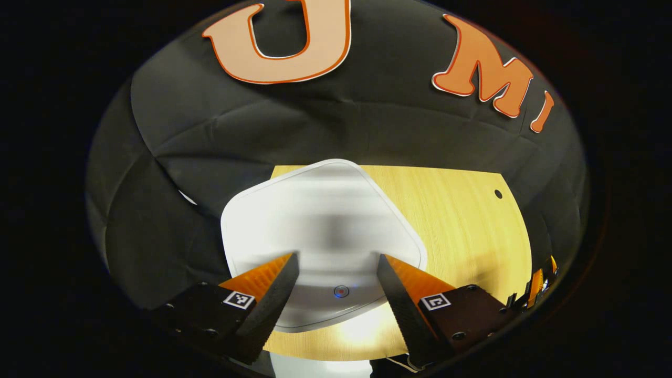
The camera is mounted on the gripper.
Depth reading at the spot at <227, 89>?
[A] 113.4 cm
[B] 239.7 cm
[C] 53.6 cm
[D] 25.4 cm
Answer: D
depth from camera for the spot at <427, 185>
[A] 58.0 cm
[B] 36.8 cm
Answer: A
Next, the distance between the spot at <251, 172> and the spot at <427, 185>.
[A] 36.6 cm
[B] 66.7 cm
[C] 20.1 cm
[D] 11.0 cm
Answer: B
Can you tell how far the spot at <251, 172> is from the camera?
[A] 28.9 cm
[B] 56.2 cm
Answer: B
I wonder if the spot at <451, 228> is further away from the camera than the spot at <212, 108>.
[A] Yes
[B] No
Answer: A
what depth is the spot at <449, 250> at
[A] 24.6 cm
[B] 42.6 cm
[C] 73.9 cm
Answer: B
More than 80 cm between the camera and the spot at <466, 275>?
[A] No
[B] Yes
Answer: A
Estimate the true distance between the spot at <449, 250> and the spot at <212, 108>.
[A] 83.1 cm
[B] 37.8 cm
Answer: A
